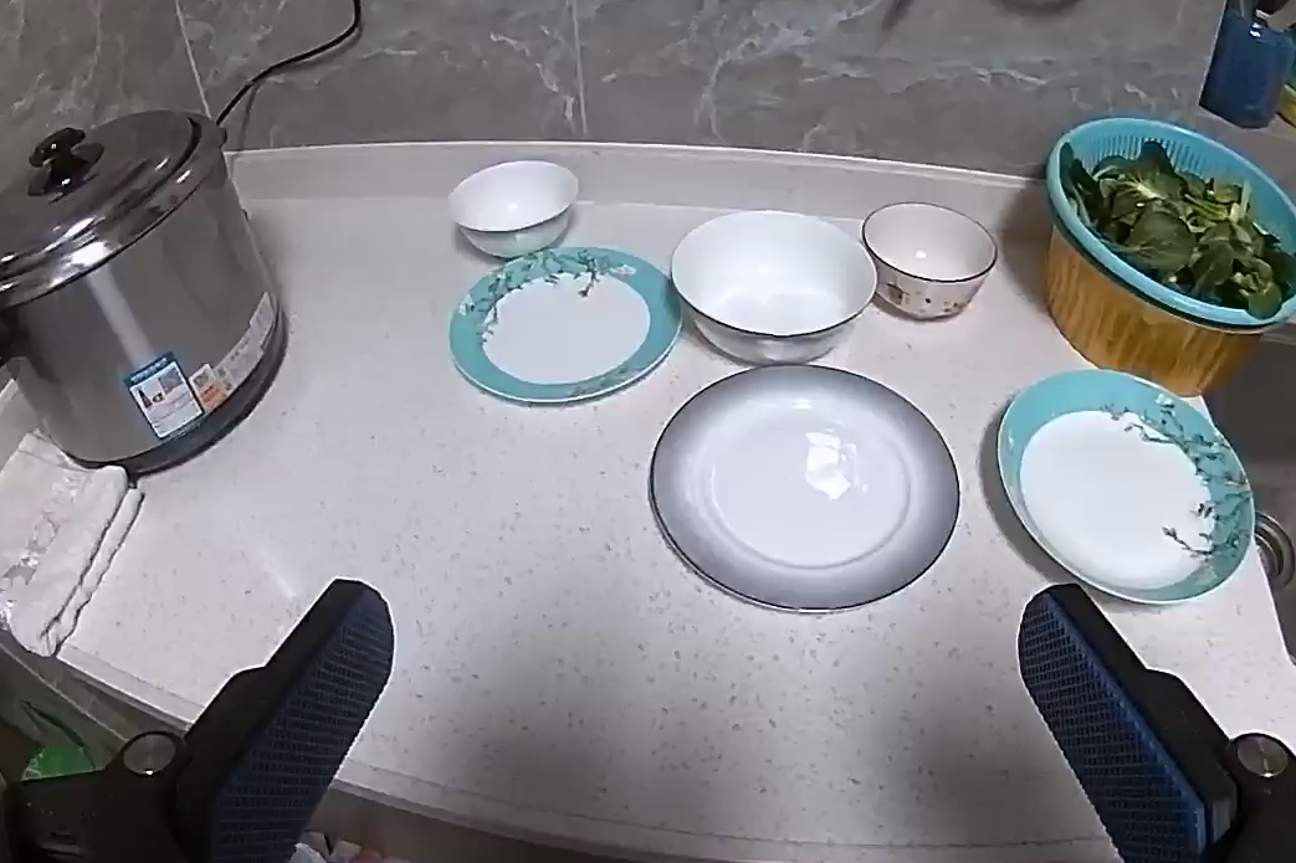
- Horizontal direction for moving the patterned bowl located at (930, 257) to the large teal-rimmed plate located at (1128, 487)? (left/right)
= right
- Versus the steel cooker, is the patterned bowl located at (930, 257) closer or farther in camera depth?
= farther
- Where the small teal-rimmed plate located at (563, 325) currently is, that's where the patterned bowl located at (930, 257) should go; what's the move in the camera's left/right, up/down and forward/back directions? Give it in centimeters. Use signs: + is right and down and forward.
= [-32.9, +7.0, -5.8]
